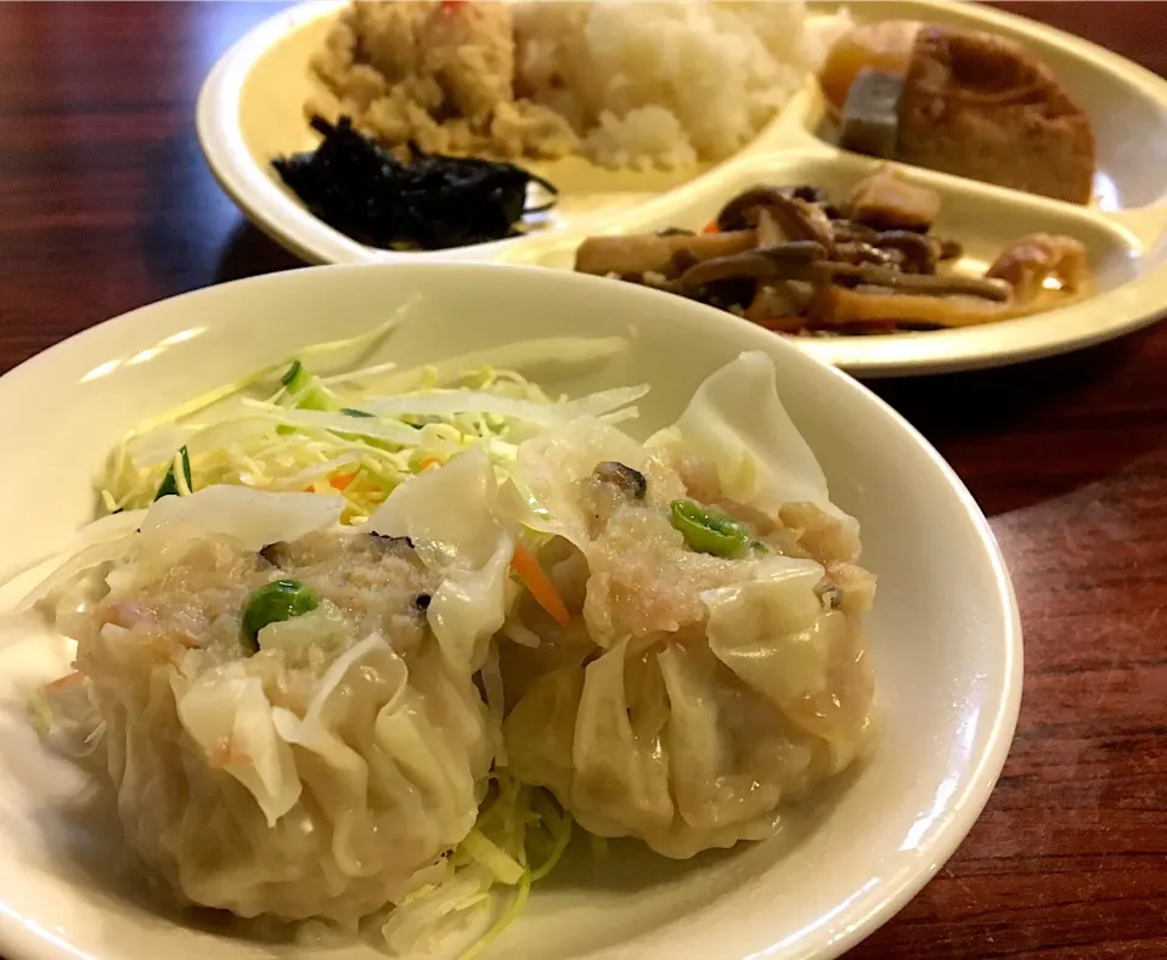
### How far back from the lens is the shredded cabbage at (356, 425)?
Approximately 28.5 cm

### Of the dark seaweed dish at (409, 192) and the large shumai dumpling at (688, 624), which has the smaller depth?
The large shumai dumpling

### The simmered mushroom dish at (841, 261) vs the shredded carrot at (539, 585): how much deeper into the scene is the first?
Approximately 14.2 cm

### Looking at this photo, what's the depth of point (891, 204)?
Approximately 40.0 cm

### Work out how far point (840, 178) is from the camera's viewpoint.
Approximately 43.2 cm

